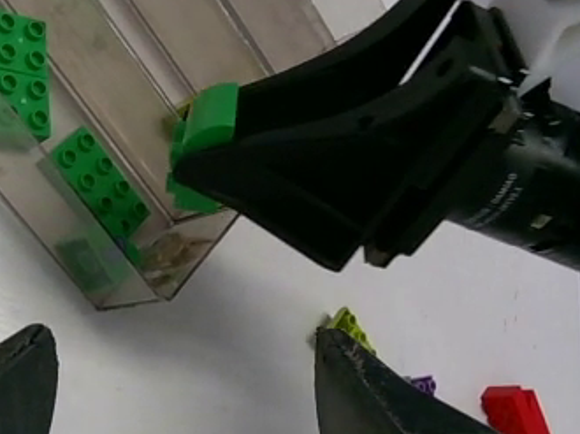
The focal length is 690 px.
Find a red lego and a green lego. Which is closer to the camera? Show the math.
Red lego: at (512, 408), depth ≈ 61.8 cm
Green lego: at (83, 160), depth ≈ 37.7 cm
Comparison: 37.7 < 61.8
Answer: green lego
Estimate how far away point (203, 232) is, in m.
0.377
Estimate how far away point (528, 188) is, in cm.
26.3
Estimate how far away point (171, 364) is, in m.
0.410
